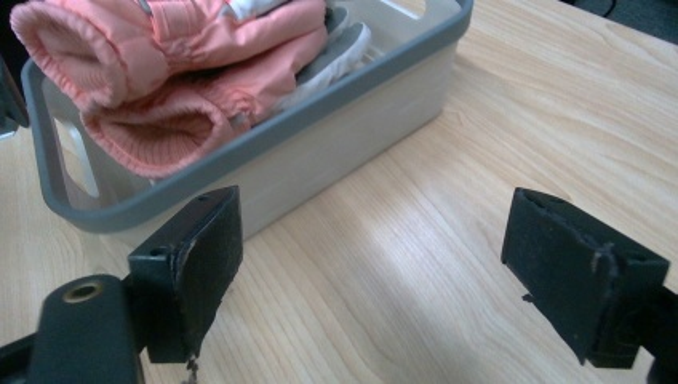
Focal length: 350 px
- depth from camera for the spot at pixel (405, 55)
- 195 millimeters
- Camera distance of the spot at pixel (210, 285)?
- 76 millimeters
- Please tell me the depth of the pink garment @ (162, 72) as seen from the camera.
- 183 millimeters
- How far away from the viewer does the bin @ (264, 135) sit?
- 173 millimeters
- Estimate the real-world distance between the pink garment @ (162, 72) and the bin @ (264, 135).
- 67 millimeters
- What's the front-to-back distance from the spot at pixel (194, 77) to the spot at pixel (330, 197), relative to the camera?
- 39 millimeters
